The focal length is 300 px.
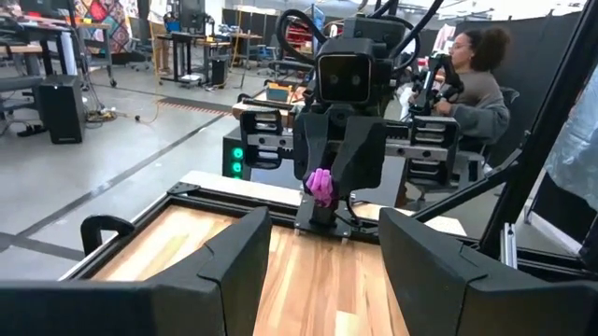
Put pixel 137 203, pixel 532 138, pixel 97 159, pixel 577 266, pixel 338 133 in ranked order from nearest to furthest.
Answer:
pixel 338 133 < pixel 532 138 < pixel 577 266 < pixel 137 203 < pixel 97 159

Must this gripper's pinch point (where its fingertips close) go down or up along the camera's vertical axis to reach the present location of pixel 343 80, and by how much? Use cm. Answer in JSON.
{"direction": "up", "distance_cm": 9.7}

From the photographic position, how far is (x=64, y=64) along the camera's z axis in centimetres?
353.4

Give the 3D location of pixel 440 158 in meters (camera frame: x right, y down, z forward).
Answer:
(0.115, -0.010, 0.249)

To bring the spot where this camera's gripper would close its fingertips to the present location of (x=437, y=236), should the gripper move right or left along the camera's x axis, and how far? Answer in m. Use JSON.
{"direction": "right", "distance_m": 0.026}

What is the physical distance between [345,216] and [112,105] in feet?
14.91

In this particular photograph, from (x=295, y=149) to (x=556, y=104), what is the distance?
0.51m

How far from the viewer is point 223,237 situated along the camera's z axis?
0.256ft

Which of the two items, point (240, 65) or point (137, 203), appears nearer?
point (137, 203)

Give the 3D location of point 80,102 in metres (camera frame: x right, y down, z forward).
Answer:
(-2.267, -0.704, 3.086)

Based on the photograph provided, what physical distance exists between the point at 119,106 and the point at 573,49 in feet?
15.90

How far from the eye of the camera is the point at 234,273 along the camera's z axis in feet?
0.21

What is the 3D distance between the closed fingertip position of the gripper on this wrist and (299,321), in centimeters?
42.3

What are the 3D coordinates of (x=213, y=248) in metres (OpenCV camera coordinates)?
(-0.021, 0.018, 0.071)

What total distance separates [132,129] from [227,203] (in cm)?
335.4

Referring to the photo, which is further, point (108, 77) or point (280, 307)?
point (108, 77)

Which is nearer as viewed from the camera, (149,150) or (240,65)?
(149,150)

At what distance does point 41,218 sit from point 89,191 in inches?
15.18

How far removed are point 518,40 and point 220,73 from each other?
4425 millimetres

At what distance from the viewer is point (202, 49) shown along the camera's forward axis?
5795mm

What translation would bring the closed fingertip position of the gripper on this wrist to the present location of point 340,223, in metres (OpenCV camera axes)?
(0.080, 0.101, 0.578)

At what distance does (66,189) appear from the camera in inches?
88.35

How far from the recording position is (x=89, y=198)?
217.6cm

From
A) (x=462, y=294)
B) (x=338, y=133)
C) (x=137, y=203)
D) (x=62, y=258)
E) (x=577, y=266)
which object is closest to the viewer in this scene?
(x=462, y=294)

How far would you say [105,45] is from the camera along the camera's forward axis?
510.9 cm

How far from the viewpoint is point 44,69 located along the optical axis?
3.42 meters

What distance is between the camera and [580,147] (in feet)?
7.27
